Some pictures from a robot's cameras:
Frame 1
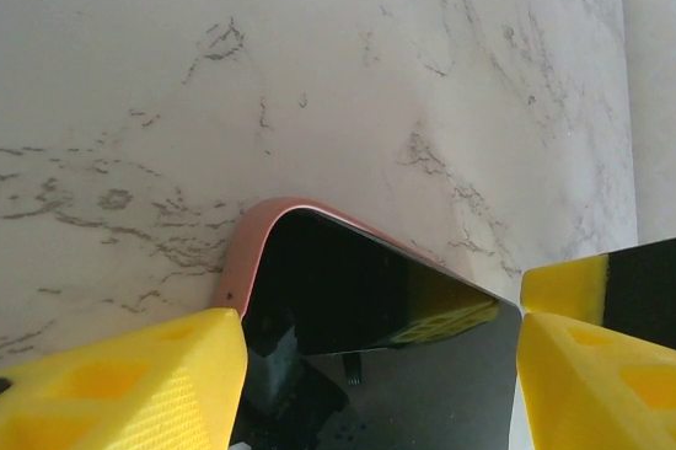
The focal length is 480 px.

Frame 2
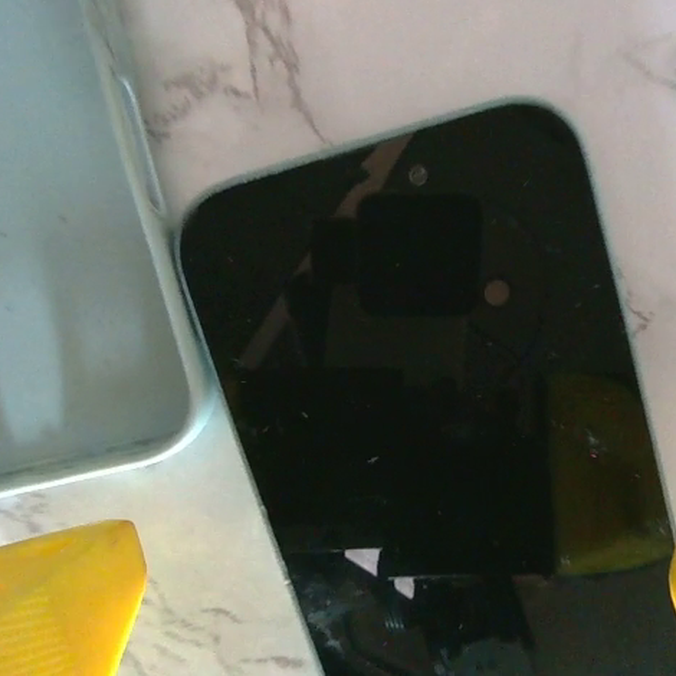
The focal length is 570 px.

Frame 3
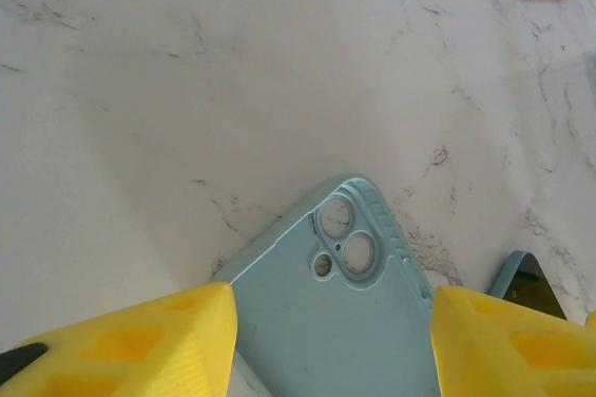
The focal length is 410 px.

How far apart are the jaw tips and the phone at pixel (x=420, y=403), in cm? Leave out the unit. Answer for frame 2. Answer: 2.5
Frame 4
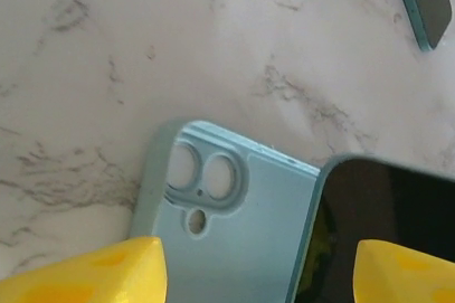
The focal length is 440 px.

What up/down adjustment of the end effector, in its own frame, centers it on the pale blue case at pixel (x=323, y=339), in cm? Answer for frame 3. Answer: 4.8 down
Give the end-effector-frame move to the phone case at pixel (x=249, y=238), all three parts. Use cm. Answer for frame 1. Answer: 2.9 to the left, 1.1 up, 1.7 forward
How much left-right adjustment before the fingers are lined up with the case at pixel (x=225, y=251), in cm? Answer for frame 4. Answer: 1.3 to the left
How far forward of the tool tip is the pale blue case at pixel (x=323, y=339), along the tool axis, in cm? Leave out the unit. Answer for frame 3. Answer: 2.9
